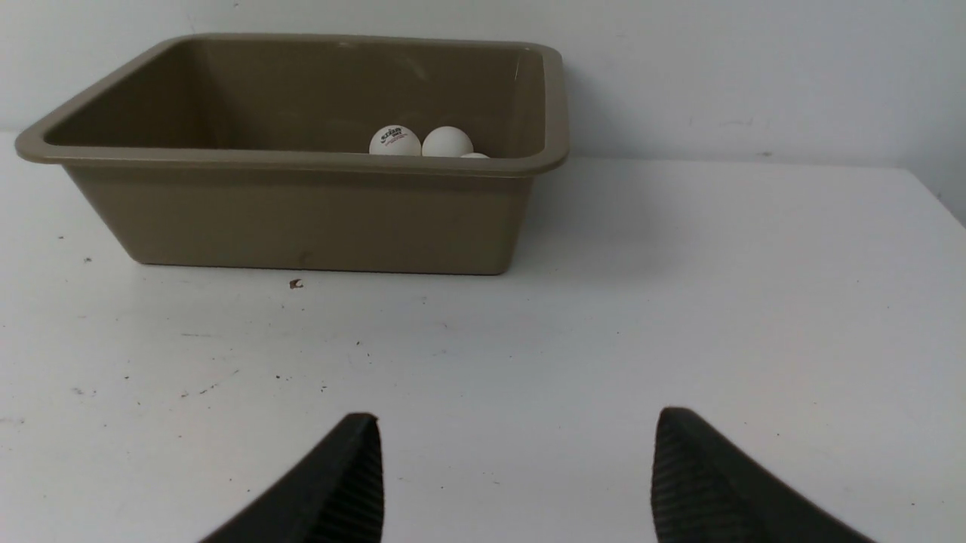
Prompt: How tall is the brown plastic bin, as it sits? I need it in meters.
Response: 0.095 m

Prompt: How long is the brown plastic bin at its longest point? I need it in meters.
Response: 0.296 m

